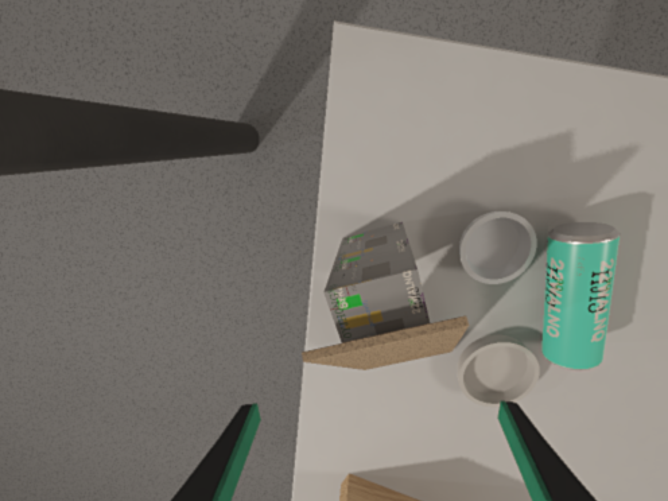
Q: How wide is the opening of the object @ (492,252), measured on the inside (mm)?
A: 58 mm.
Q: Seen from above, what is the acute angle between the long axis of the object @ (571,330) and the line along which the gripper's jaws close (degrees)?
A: 83 degrees.
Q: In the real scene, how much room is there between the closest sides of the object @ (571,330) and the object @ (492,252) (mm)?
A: 11 mm.
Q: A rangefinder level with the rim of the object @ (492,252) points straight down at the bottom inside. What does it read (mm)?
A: 18 mm.
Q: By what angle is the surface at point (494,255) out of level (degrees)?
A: 0 degrees.
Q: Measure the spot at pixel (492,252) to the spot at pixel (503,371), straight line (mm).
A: 143 mm.
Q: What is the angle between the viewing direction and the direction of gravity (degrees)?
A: 18 degrees.
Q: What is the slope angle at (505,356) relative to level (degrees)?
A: 0 degrees.
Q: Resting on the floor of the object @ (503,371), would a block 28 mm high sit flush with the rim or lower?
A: No.
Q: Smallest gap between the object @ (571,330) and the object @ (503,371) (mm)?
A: 8 mm.
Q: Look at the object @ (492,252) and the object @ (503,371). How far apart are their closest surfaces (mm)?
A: 69 mm.
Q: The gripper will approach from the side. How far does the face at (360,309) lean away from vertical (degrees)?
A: 90 degrees.
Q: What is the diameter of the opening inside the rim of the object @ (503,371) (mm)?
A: 76 mm.
